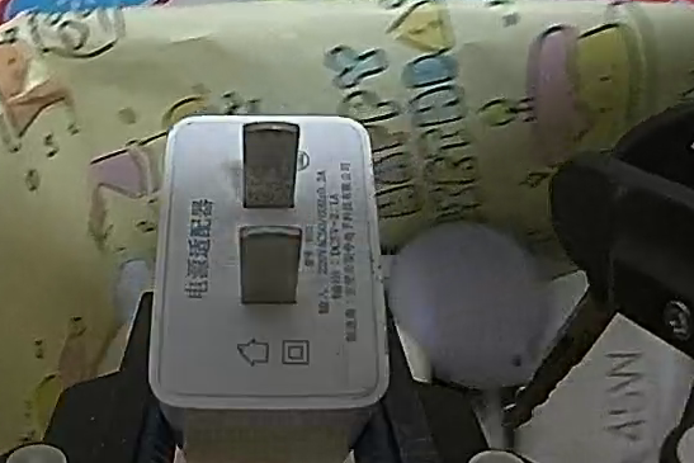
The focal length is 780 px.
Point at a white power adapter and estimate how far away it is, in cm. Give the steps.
Position in the image: (272, 315)
Edge pixels: (154, 297), (383, 297)
Apparent size = 383 - 154 = 229 px
Actual size ≈ 2.6 cm
Depth = focal length * actual size / apparent size = 780 * 2.6 / 229 = 8.9 cm
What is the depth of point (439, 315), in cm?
17.5
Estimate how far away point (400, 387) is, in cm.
9.4
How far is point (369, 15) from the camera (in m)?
0.156
